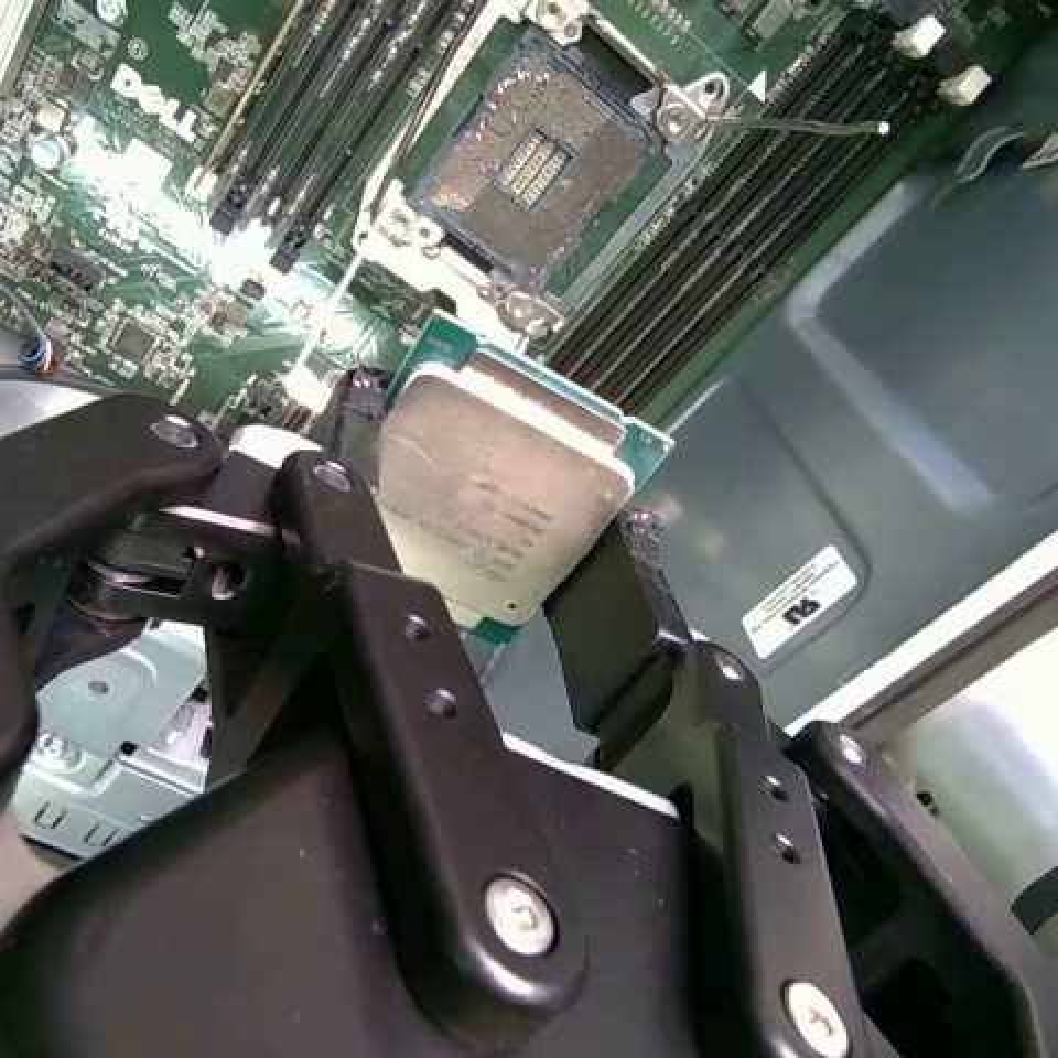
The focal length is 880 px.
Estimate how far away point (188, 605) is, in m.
0.106
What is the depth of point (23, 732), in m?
0.063
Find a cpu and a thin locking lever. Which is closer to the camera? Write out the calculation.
Cpu: at (501, 497), depth ≈ 14.7 cm
Thin locking lever: at (799, 124), depth ≈ 25.0 cm
Comparison: 14.7 < 25.0
Answer: cpu
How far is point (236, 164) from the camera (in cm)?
25.9
